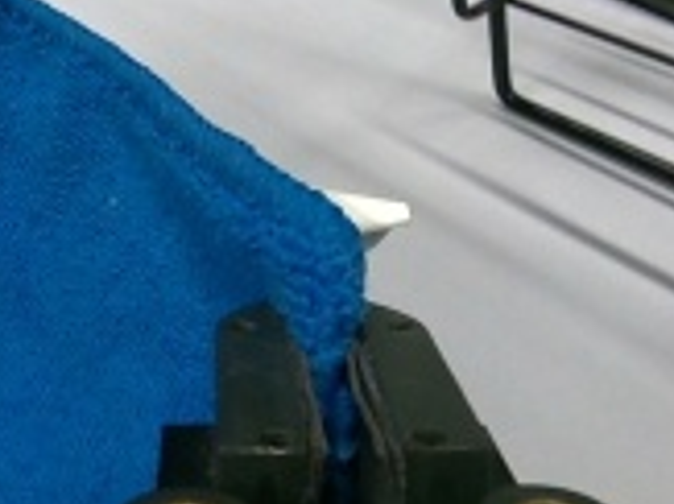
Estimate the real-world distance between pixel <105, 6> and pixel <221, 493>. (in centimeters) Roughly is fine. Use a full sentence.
Measured point to point, pixel <105, 6> and pixel <221, 493> are 28 centimeters apart.
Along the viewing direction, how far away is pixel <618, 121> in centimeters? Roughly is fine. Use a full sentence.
The estimated depth of pixel <618, 121> from the camera is 24 centimeters.
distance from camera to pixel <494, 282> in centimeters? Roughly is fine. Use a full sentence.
Pixel <494, 282> lies at roughly 21 centimeters from the camera.
